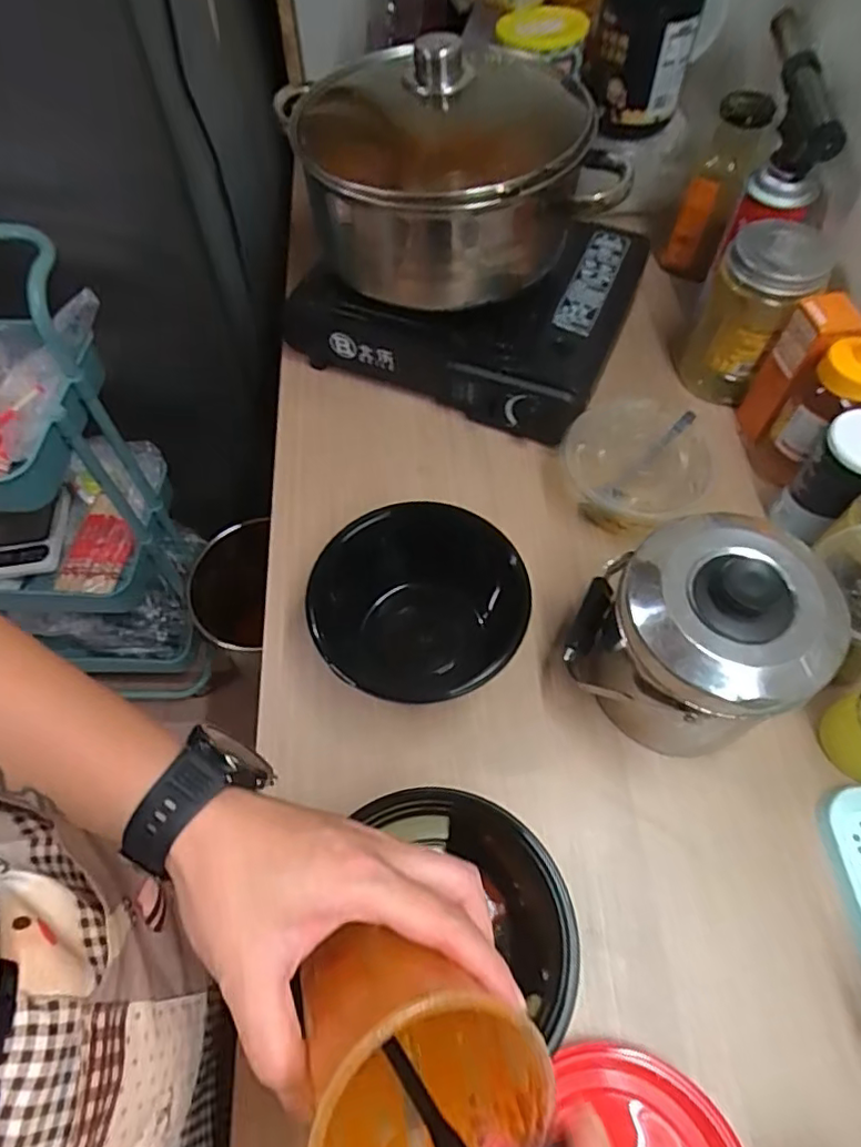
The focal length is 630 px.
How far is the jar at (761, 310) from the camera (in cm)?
64.2
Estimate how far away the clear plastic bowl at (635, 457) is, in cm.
59.5
